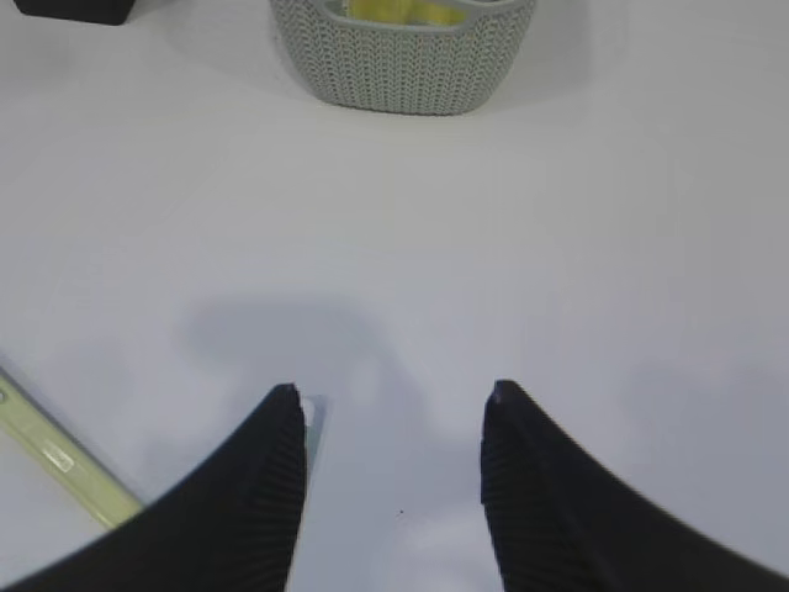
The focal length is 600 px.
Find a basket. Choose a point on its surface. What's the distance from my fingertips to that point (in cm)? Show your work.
Where the fingertips would meet: at (391, 399), depth ≈ 12.1 cm
Basket: at (363, 64), depth ≈ 33.6 cm
Ahead = object depth − fingertip depth = 33.6 − 12.1 = 21.5 cm
Right of the fingertips ≈ -1.8 cm
Down from the fingertips ≈ -14.1 cm
Total distance = √(ahead² + right² + down²) = √(21.5² + (-1.8)² + (-14.1)²) = 25.8 cm
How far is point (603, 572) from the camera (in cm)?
6.2
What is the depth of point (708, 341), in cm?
31.0
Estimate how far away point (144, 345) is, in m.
0.303
